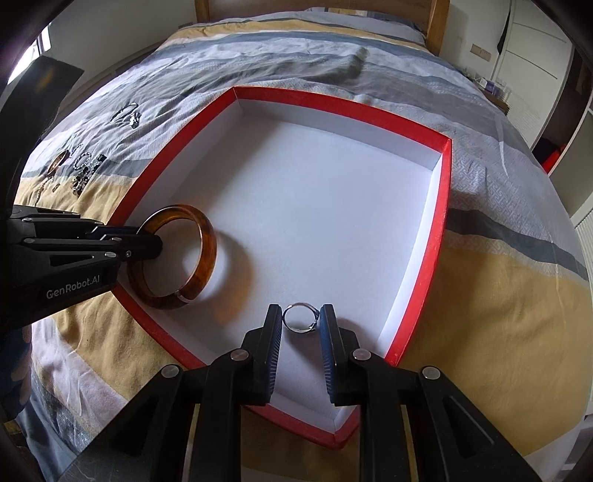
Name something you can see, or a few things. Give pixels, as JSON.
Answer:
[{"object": "amber bangle", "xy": [206, 252]}, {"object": "small silver ring", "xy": [298, 319]}]

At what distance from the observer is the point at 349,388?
0.062m

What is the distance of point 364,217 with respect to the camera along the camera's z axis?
15.1cm

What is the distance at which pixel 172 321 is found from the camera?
0.124 metres

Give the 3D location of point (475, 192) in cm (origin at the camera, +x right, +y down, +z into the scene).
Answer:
(15.4, -5.4, 15.4)

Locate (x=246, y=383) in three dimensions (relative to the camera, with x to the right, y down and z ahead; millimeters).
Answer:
(-18, 42, 63)

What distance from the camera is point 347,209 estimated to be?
0.155 metres

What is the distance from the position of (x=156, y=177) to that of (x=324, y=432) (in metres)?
0.204

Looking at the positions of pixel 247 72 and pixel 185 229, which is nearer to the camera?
pixel 185 229

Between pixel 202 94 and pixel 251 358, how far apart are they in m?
0.374

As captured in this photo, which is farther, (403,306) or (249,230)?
(249,230)

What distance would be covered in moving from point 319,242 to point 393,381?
0.327 ft

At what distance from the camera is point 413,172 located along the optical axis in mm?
168

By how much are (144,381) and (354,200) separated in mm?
189

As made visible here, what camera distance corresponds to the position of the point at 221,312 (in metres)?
0.127

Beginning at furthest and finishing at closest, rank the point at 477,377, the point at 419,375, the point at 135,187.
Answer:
1. the point at 135,187
2. the point at 477,377
3. the point at 419,375

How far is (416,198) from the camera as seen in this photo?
157 mm

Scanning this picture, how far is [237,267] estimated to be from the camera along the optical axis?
0.457ft
